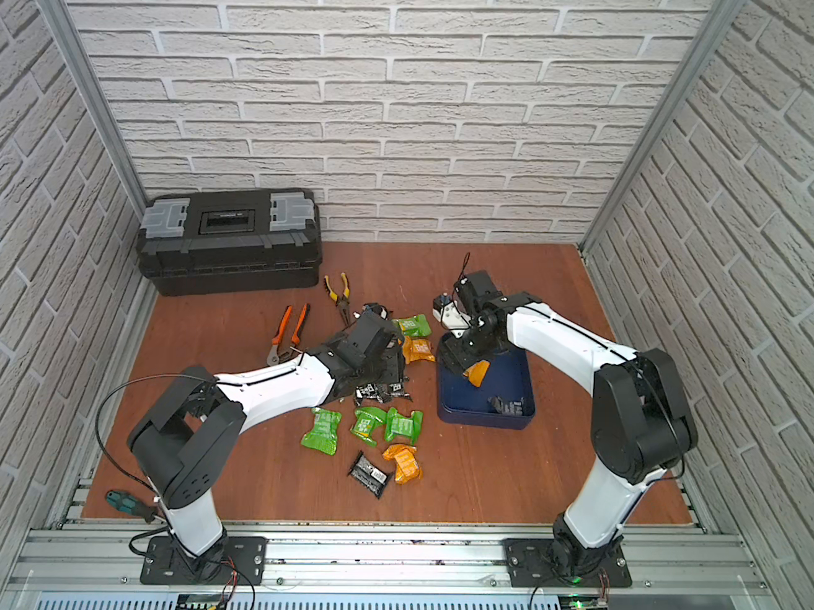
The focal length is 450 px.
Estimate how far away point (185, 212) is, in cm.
104.2
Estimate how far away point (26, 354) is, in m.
0.760
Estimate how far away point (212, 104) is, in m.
0.967
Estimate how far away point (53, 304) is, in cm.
82.4
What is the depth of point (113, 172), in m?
1.040
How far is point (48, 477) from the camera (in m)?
0.828
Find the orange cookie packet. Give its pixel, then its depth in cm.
(407, 467), 84.3 cm
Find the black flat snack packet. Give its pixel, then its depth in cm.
(367, 474), 83.3 cm
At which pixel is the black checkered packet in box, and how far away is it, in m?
(514, 408), 0.911 m
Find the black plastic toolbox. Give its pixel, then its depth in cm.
(217, 241), 99.4 cm
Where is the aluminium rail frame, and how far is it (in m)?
(380, 589), 0.736 m
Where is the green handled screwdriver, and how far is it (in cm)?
(113, 498), 79.3 cm
